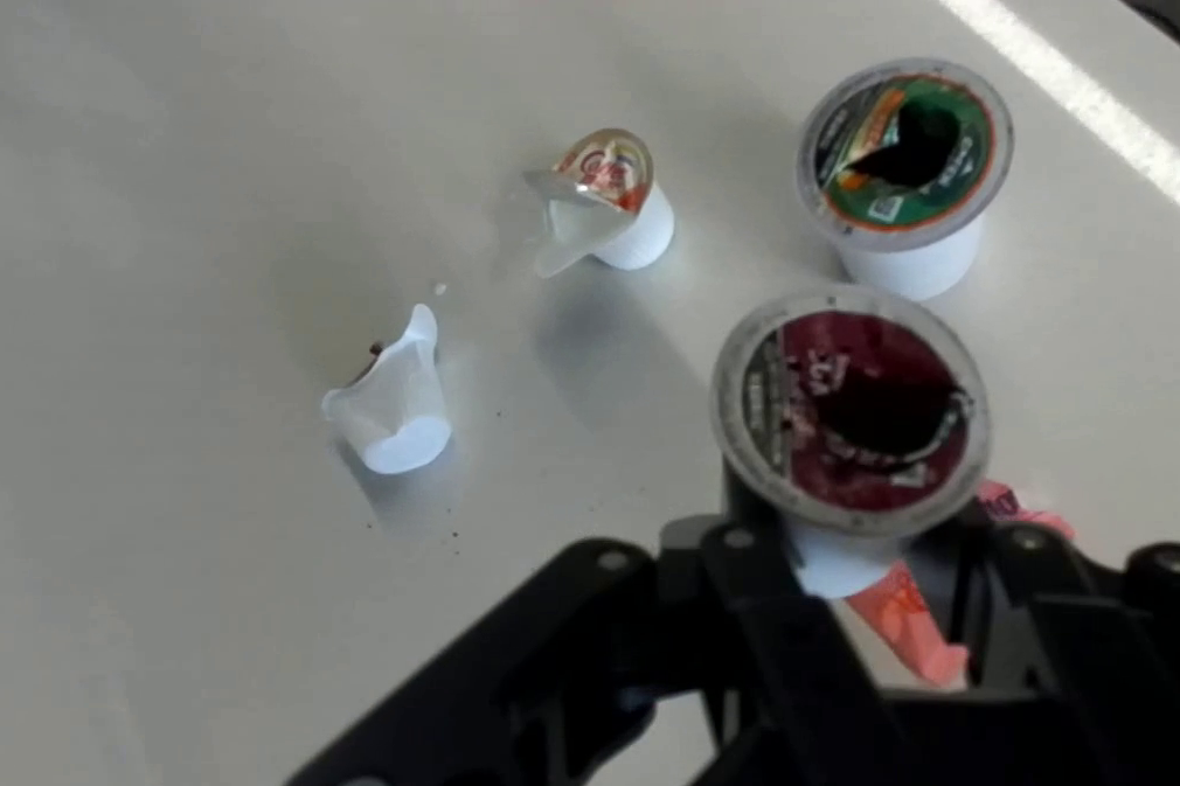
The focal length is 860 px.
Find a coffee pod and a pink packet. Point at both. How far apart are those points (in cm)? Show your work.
Coffee pod: pixel (904, 151), depth ≈ 19.7 cm
Pink packet: pixel (888, 603), depth ≈ 20.9 cm
Difference in the image plane ≈ 10.7 cm
Depth difference = 20.9 − 19.7 = 1.2 cm
Total distance = √(difference in the image plane² + depth difference²) = √(10.7² + 1.2²) = 10.8 cm
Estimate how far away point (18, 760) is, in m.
0.281
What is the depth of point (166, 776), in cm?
26.2
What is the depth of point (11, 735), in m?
0.284
